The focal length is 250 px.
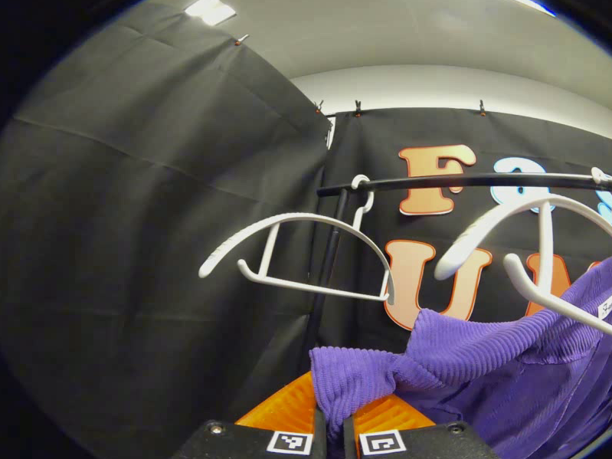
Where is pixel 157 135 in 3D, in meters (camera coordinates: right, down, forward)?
(-0.361, -0.261, 0.467)

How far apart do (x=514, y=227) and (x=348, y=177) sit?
0.609 metres

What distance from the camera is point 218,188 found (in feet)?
2.015

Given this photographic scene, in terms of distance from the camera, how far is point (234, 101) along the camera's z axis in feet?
2.093

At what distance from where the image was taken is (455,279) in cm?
58.2

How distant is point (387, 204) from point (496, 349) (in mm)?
722

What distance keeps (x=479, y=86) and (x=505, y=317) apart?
2034 millimetres

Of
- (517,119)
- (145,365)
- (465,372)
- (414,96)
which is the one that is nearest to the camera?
(465,372)

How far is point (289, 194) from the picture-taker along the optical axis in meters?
0.823

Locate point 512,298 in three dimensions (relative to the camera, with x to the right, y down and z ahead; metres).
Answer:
(0.567, 0.205, 0.475)

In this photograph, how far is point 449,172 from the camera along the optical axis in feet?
2.252

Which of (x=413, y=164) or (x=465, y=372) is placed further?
(x=413, y=164)

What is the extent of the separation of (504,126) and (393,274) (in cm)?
79.1

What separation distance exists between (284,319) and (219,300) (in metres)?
0.274

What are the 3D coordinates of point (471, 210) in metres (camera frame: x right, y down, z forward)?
(0.487, -0.077, 0.609)

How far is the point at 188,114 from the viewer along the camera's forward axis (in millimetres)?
526

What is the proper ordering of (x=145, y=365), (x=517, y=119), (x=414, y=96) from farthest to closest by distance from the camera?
(x=414, y=96), (x=517, y=119), (x=145, y=365)

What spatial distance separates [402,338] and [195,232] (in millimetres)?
693

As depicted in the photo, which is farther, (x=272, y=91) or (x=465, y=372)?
(x=272, y=91)

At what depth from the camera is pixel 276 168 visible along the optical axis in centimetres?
78.3

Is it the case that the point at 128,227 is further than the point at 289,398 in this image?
Yes

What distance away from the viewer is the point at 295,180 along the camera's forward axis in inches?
33.46

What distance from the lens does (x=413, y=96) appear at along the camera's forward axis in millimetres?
1544
